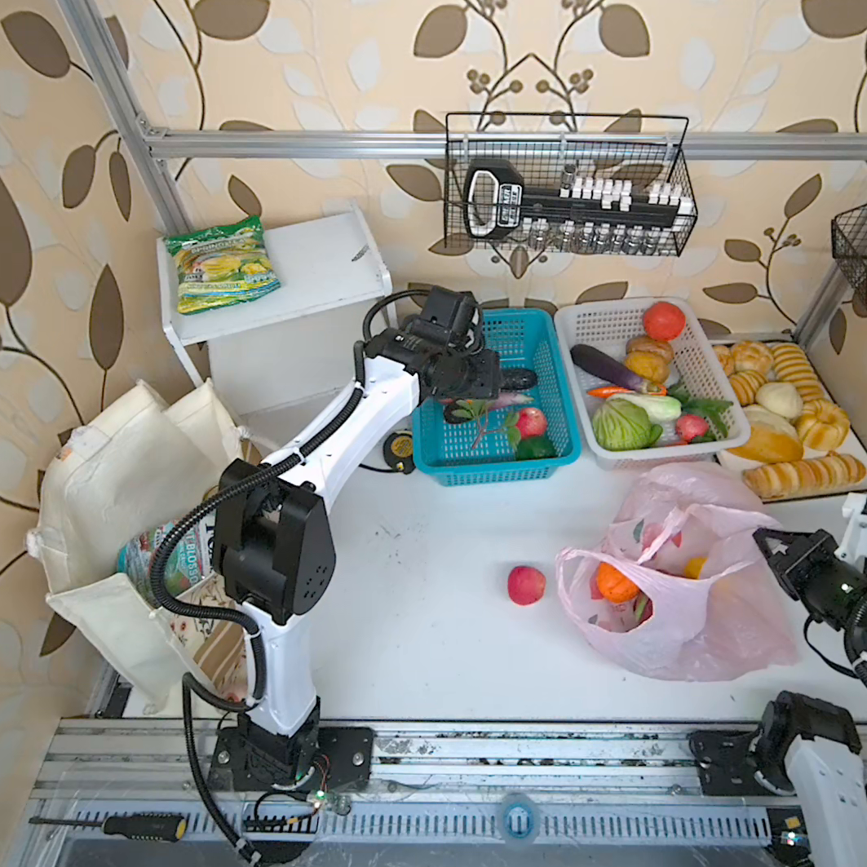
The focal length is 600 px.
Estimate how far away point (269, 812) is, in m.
0.74
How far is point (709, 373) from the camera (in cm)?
105.0
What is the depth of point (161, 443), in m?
0.81
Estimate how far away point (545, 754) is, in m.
0.76
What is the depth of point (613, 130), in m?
0.93
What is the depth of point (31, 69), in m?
0.74
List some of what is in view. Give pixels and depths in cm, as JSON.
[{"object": "orange persimmon fruit", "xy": [616, 590], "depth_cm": 83.5}, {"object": "pink plastic grocery bag", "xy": [681, 585], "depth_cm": 69.4}, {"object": "black yellow screwdriver", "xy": [137, 826], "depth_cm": 69.3}, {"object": "green cabbage", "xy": [616, 426], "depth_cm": 97.7}, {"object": "bread tray", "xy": [802, 443], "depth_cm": 103.3}, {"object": "purple eggplant", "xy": [606, 369], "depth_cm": 112.8}]
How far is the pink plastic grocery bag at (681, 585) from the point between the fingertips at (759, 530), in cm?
12.7
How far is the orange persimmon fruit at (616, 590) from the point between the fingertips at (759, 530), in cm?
21.2
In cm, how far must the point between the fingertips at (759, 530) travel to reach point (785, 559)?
10.6
